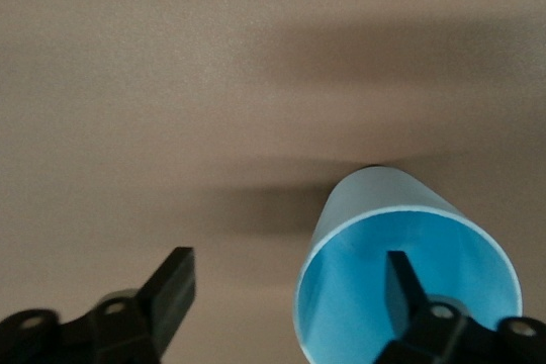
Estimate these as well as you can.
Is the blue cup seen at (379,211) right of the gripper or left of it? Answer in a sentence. From the hand's current position, the blue cup seen at (379,211) is to the right.
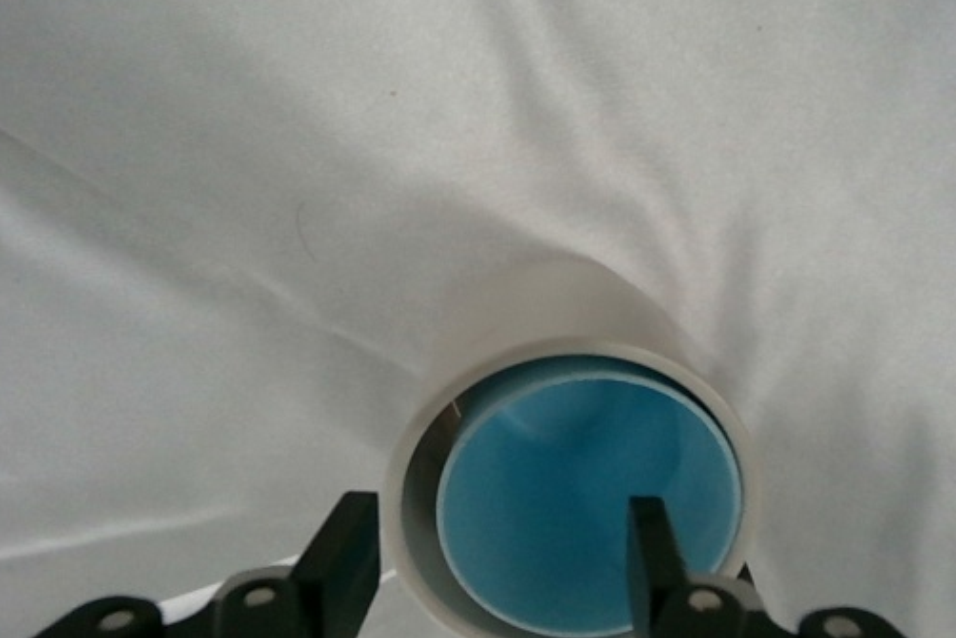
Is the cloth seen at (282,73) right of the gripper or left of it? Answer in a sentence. From the hand's current position, the cloth seen at (282,73) is to the left.
